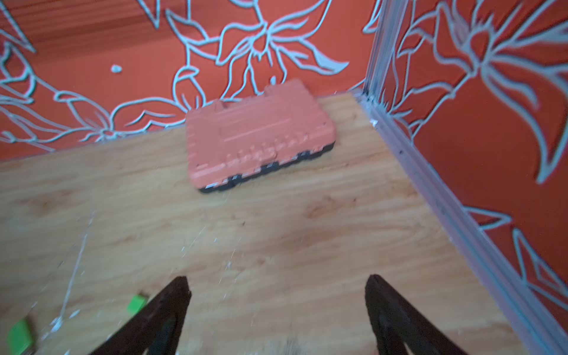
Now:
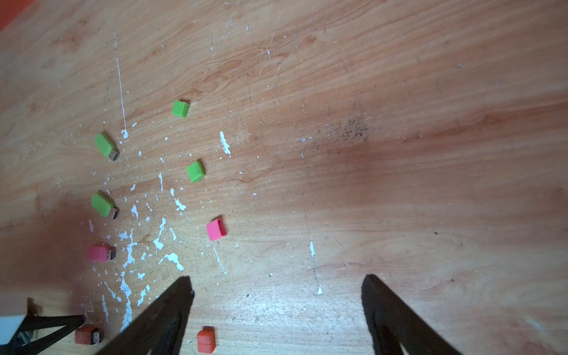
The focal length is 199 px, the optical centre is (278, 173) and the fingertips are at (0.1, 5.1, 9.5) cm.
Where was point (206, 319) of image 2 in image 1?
out of view
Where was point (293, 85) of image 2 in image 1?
[245, 299]
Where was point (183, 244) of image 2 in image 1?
out of view
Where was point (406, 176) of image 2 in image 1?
out of view
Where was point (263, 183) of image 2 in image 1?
out of view
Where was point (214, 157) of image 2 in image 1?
out of view
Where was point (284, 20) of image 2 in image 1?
[244, 242]
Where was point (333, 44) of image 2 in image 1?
[276, 269]
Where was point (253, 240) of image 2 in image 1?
out of view
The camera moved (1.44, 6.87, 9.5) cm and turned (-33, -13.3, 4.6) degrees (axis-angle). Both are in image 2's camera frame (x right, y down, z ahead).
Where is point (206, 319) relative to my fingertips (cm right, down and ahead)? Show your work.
Same point in image 1: out of view, so can't triangulate
Depth ≈ 21.4 cm
Right of the camera ≈ -7.7 cm
Down from the camera ≈ 14.7 cm
From the fingertips = (right, down, depth) − fingertips = (-7.7, 14.7, 21.4) − (0.1, 5.1, 9.5) = (-7.8, 9.6, 11.9) cm
Between the fingers? no
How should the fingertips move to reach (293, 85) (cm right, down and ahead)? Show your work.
Same point in image 1: (245, 299)
Lens distortion: small, but non-square pixels can throw off triangulation
Depth ≈ 20.2 cm
Right of the camera ≈ 1.5 cm
Down from the camera ≈ -8.3 cm
From the fingertips = (right, down, depth) − fingertips = (1.5, -8.3, 20.2) − (0.1, 5.1, 9.5) = (1.4, -13.4, 10.7) cm
Between the fingers? no
